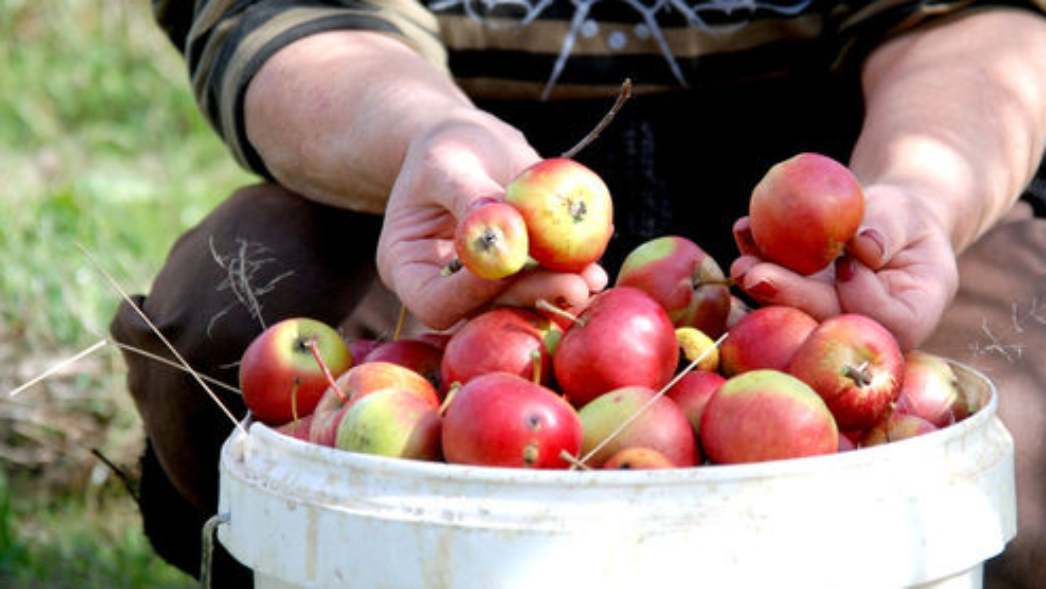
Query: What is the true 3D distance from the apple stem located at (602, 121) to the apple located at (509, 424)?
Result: Looks like 5.8 inches.
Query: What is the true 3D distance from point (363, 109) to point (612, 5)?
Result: Looks like 7.3 inches.
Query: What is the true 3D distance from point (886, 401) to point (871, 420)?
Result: Looks like 0.5 inches.
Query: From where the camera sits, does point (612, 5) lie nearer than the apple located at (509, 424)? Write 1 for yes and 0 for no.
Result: 0
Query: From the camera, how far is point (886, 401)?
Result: The depth is 34.4 inches.
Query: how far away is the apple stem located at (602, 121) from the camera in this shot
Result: Looks like 34.8 inches.
